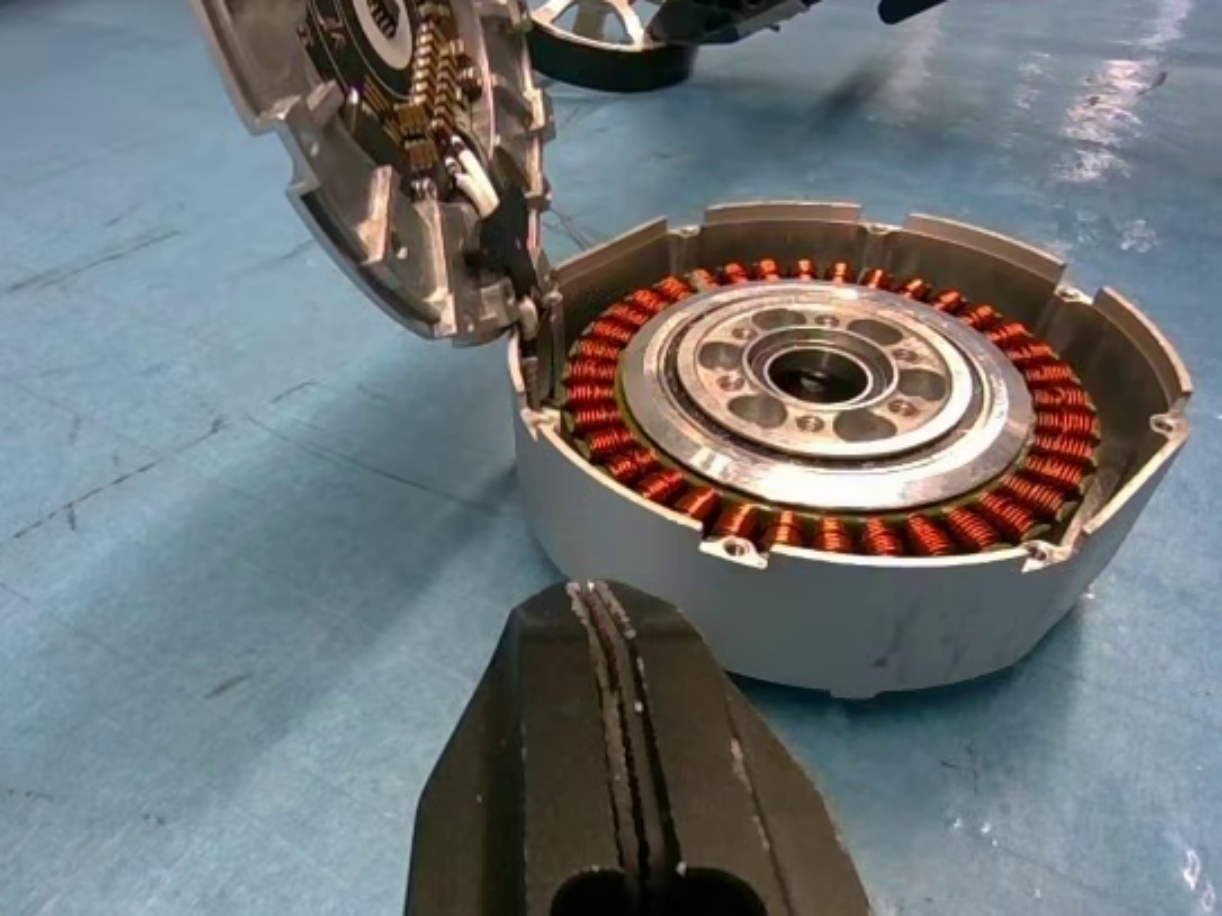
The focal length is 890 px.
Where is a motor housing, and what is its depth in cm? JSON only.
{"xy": [849, 482], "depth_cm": 11.8}
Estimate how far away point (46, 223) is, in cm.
24.8
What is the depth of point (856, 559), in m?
0.099
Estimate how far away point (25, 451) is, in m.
0.171
